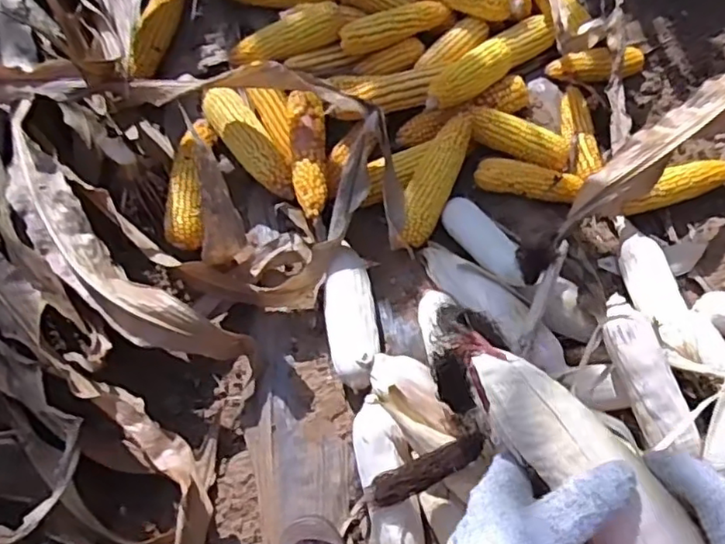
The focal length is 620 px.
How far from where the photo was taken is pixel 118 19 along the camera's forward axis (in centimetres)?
89.3

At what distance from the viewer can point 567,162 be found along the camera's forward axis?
2.711 ft

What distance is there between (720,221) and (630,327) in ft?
1.000

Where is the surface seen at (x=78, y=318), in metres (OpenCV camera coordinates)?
(-0.335, 0.057, 0.786)

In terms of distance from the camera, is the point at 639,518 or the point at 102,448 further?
the point at 102,448

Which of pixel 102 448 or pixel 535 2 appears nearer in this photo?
pixel 102 448

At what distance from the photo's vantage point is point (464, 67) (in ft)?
2.674

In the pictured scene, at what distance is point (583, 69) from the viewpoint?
0.891 m

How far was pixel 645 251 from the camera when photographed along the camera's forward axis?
2.415 feet

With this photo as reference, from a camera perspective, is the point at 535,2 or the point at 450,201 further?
the point at 535,2

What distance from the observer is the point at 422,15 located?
2.953ft

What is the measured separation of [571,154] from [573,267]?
0.187 m

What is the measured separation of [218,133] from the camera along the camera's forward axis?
2.984ft

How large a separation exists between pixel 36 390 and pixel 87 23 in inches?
19.55

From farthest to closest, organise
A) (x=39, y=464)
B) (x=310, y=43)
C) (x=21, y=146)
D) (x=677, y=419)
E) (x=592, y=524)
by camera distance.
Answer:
1. (x=310, y=43)
2. (x=21, y=146)
3. (x=39, y=464)
4. (x=677, y=419)
5. (x=592, y=524)

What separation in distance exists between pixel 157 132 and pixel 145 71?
10.0 centimetres

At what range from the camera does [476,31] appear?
938mm

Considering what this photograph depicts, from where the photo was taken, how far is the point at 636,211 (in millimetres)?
781

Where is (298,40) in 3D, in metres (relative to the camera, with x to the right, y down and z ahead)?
(-0.085, -0.330, 0.917)

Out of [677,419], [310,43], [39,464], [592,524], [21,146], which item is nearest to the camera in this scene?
[592,524]

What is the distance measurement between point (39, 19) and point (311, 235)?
1.613 feet

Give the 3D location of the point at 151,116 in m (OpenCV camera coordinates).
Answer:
(-0.312, -0.235, 0.991)
